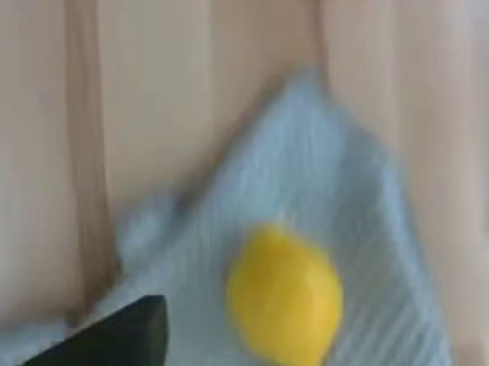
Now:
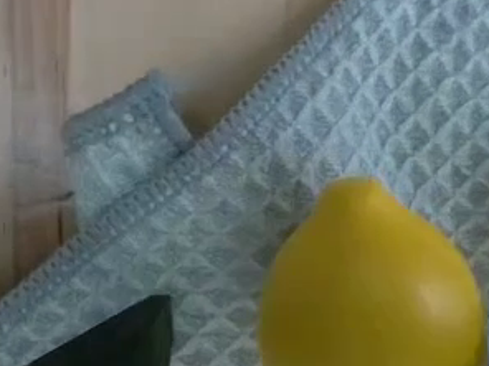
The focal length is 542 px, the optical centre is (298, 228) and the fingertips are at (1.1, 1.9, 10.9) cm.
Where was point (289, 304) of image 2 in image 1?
[247, 288]
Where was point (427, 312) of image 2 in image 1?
[310, 288]
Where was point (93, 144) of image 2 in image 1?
[132, 226]
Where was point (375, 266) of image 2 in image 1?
[287, 261]
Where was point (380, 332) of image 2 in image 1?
[293, 293]
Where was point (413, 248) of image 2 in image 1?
[303, 258]
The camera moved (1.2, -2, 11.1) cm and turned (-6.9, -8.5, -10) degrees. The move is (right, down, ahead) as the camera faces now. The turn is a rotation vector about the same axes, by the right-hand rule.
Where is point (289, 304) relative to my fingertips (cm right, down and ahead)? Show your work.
Same point in image 1: (247, 288)
Lens distortion: small
Corrected for the turn = (247, 288) rotated by (6.9, 8.5, 10) degrees = (323, 220)
Shift in y = 220 − 304 = -84 px
Pixels from centre = 220 − 228 = -8 px
Depth = (focal length × move down − pixels from centre × move ahead) ÷ shift = (542 × (-2) − (-8) × 11.1) ÷ (-84) = (-1084 − (-88.8)) ÷ (-84) = -995.2 ÷ (-84) = 11.8 cm
Right of the camera = (x − centre x) × depth ÷ focal length = (289 − 298) × 11.8 ÷ 542 = -0.2 cm
Down from the camera = (y − centre y) × depth ÷ focal length = (304 − 228) × 11.8 ÷ 542 = 1.7 cm
Offset = (right, down, depth) − fingertips = (-0.2, 1.7, 11.8) − (1.1, 1.9, 10.9) = (-1.3, -0.2, 0.9) cm
Between the fingers? maybe
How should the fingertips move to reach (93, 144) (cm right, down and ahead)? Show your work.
Same point in image 1: (132, 226)
Lens distortion: small
Corrected for the turn = (132, 226) rotated by (6.9, 8.5, 10) degrees = (224, 140)
Shift in x = 224 − 93 = 131 px
Pixels from centre = 224 − 298 = -74 px
Depth = (focal length × move right − pixels from centre × move ahead) ÷ shift = (542 × 1.2 − (-74) × 11.1) ÷ 131 = (650.4 − (-821.4)) ÷ 131 = 1471.8 ÷ 131 = 11.2 cm
Right of the camera = (x − centre x) × depth ÷ focal length = (93 − 298) × 11.2 ÷ 542 = -4.2 cm
Down from the camera = (y − centre y) × depth ÷ focal length = (144 − 228) × 11.2 ÷ 542 = -1.7 cm
Offset = (right, down, depth) − fingertips = (-4.2, -1.7, 11.2) − (1.1, 1.9, 10.9) = (-5.3, -3.6, 0.3) cm
Between the fingers? no
